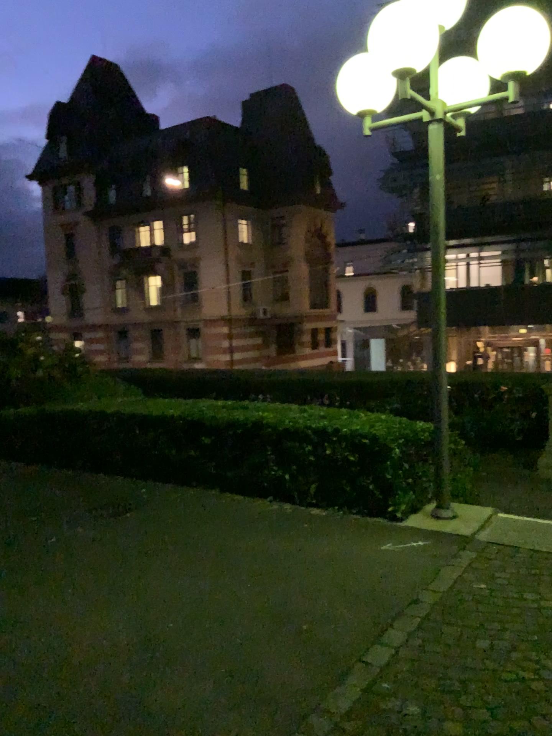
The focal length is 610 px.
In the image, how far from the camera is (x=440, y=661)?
9.53 ft

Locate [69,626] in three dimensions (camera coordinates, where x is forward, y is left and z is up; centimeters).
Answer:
(337, 113, -147)

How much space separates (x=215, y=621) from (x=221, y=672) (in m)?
0.52

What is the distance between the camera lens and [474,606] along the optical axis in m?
3.45

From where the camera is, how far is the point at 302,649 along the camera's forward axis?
3027 millimetres

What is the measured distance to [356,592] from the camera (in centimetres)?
366

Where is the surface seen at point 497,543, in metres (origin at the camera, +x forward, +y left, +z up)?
(4.39, -1.59, -1.31)

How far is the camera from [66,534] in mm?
4922

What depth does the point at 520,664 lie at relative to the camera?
113 inches

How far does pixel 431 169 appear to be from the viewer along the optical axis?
491 cm

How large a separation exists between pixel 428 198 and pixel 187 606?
138 inches

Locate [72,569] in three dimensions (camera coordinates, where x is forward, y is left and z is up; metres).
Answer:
(4.20, 1.39, -1.43)

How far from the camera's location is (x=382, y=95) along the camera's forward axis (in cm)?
443

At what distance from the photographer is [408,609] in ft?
11.2
